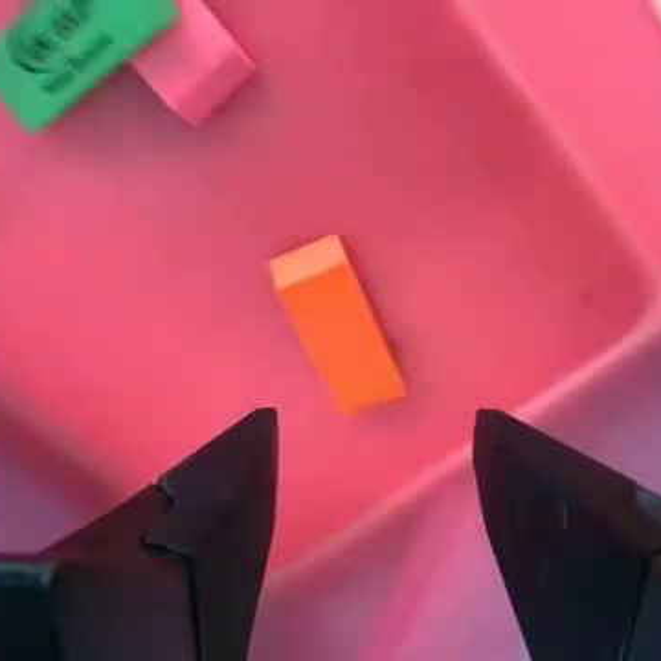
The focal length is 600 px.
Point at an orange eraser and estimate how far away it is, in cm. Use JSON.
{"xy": [314, 276], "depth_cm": 15.7}
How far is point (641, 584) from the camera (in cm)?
6.1
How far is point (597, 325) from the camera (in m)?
0.169
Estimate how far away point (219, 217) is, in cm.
15.8
